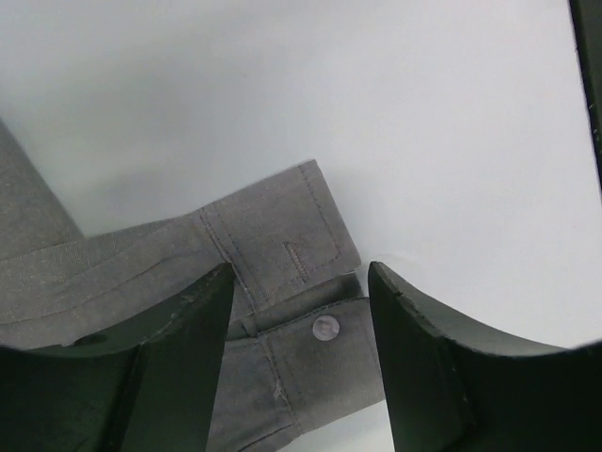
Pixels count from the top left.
### What's the straight distance from the spot at (239,175) over to the spot at (516,223), in cm?
about 11.8 centimeters

### The spot at (239,175) vs the spot at (575,298): is the first one nearer the camera? Write 1 for yes and 0 for no.
1

### What is the distance between the camera and the spot at (106,235), in cm?
about 13.8 centimeters

### distance from camera to the spot at (526,93), in cm?
about 14.5 centimeters

### What's the depth of the spot at (427,208) in this frame, in cm?
about 15.0 centimeters

### How far does the camera sit from the spot at (516,223), in cm?
about 15.5 centimeters

### Check whether the distance from the camera to the spot at (513,237) exceeds 20 centimeters. Write 1 for yes and 0 for no.
0

